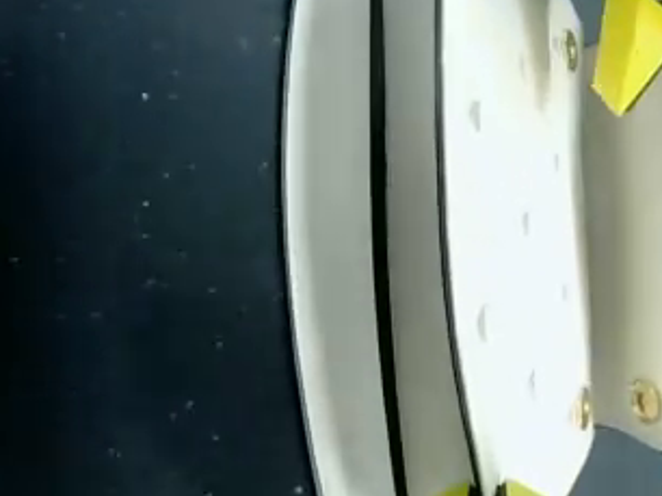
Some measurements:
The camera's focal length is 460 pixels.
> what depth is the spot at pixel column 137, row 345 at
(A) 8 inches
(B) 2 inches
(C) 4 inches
(C)
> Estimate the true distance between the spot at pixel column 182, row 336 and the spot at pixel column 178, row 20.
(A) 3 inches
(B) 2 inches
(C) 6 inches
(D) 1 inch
(A)
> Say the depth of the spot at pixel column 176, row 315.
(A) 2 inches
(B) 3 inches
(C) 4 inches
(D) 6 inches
(C)
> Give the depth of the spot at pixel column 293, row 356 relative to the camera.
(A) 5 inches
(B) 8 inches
(A)
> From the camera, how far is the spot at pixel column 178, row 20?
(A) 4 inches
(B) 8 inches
(A)
